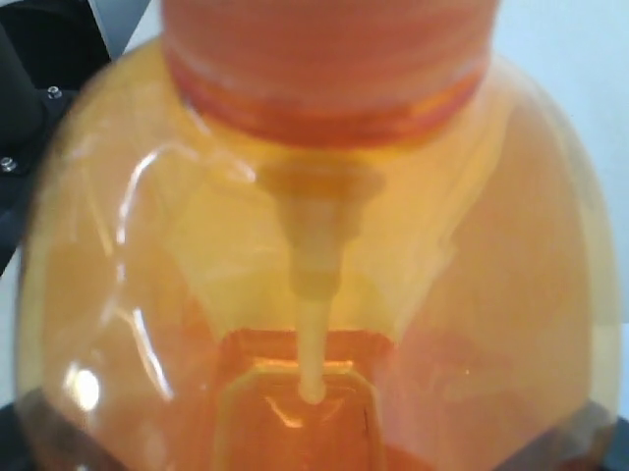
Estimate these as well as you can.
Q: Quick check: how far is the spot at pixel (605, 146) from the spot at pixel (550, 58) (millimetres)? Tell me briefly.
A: Just about 106 millimeters.
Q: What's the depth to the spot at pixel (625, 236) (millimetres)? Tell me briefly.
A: I'd estimate 295 millimeters.
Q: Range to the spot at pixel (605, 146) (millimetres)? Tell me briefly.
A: It's about 346 millimeters away.
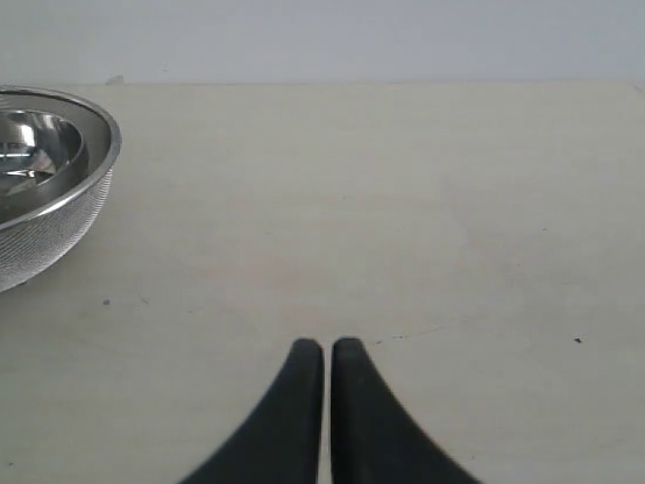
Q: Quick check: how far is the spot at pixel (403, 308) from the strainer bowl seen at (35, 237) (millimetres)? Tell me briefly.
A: Just about 216 millimeters.
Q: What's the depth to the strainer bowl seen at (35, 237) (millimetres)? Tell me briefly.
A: I'd estimate 329 millimeters.
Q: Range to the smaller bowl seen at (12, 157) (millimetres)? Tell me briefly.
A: It's about 427 millimeters away.
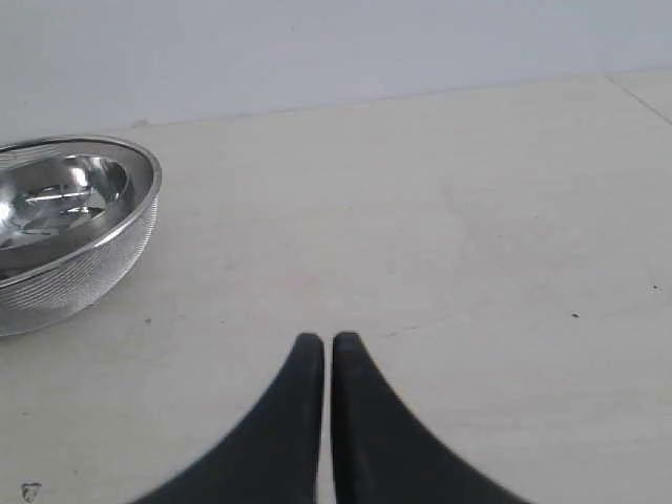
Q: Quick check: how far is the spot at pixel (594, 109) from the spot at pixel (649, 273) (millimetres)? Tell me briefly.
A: Just about 275 millimeters.
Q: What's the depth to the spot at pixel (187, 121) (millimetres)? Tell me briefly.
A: I'd estimate 661 millimeters.
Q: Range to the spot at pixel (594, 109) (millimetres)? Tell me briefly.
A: It's about 561 millimeters away.
